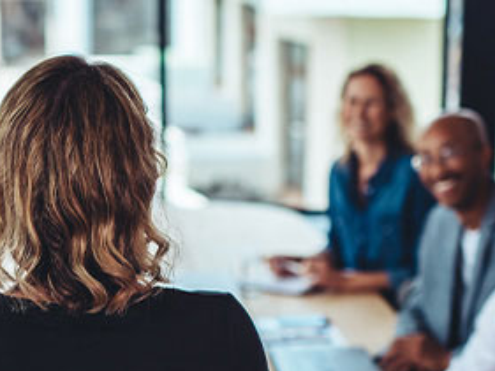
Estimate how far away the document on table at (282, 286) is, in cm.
402.7
